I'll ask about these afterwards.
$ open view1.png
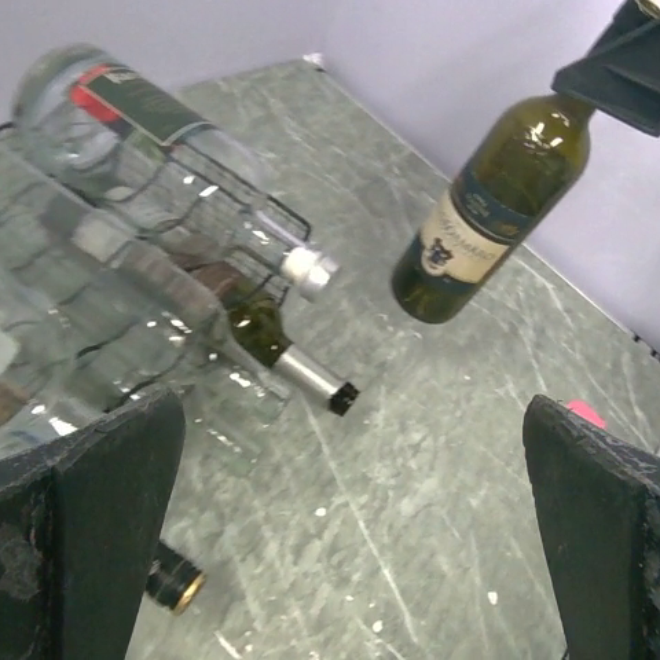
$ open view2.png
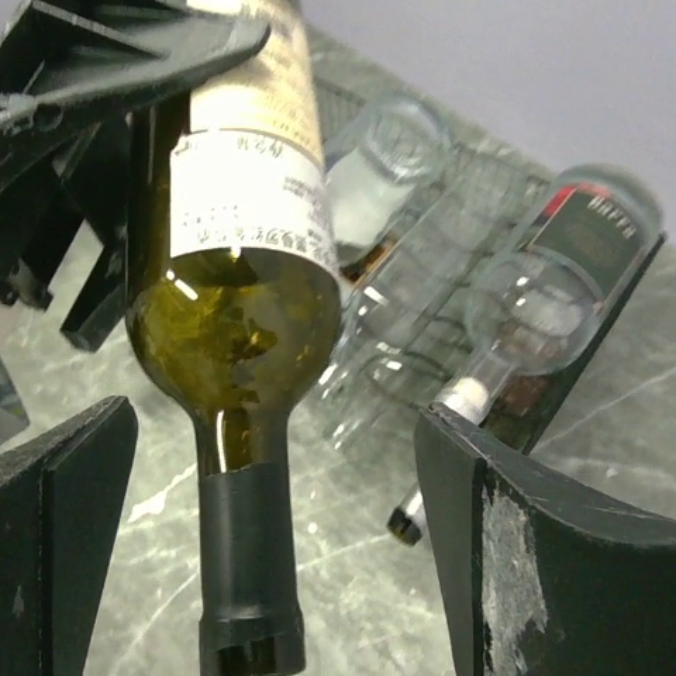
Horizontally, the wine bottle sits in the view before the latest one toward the right.
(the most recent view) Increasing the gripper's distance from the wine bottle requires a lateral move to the right.
